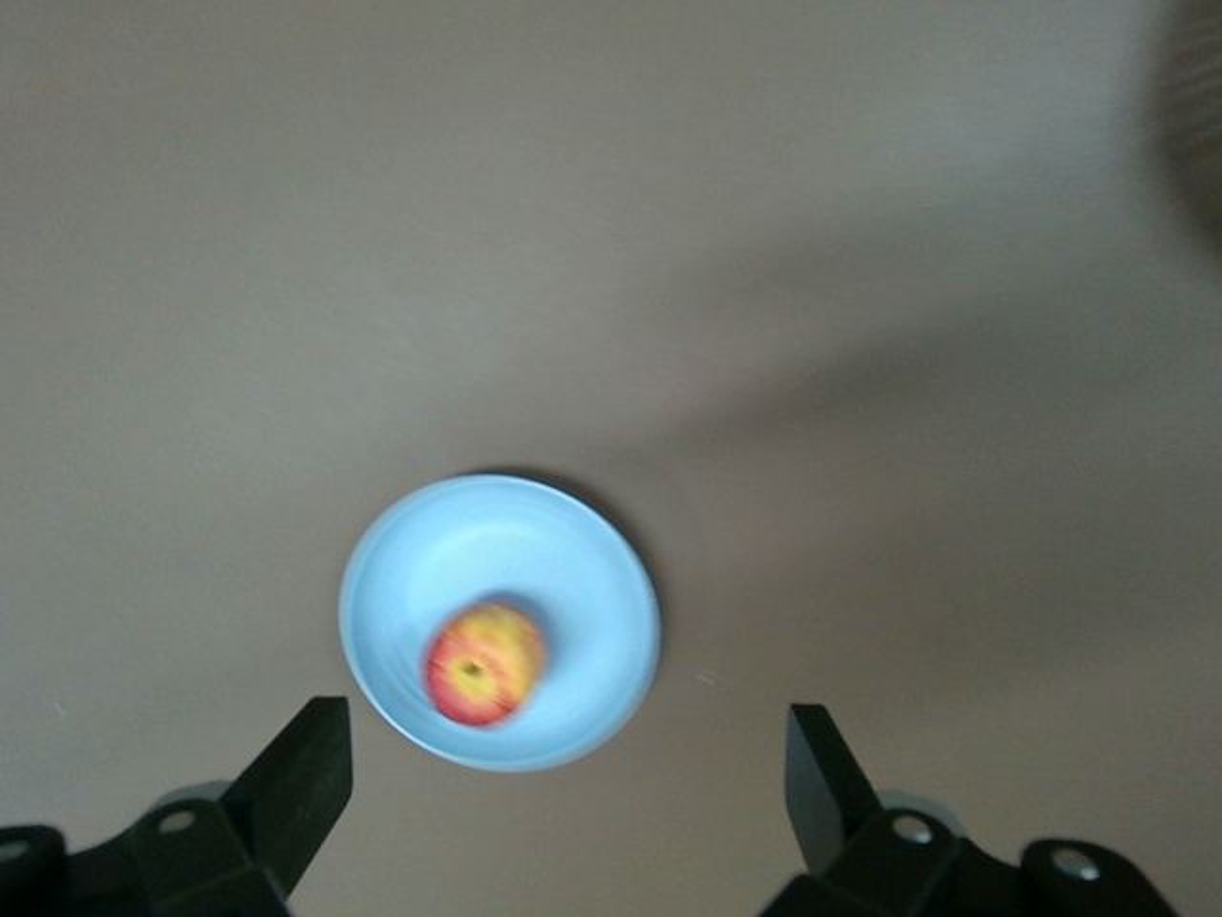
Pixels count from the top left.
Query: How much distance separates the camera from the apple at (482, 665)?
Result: approx. 17 inches
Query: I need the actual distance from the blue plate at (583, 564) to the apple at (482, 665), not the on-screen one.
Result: approx. 4 inches
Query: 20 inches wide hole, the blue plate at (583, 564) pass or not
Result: yes
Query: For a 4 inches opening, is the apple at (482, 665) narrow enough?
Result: yes
